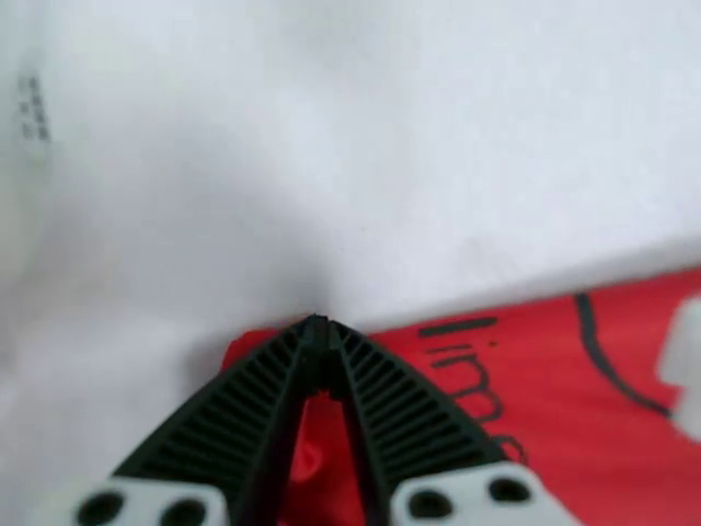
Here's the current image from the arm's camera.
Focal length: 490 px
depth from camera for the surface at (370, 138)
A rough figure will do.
From the viewpoint of this photo, the surface at (370, 138) is 12 centimetres away.

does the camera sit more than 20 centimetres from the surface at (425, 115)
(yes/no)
no

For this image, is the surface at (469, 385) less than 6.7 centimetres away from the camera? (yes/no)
no

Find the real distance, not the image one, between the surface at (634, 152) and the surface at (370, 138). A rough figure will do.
The vector from the surface at (634, 152) to the surface at (370, 138) has a length of 6 centimetres.

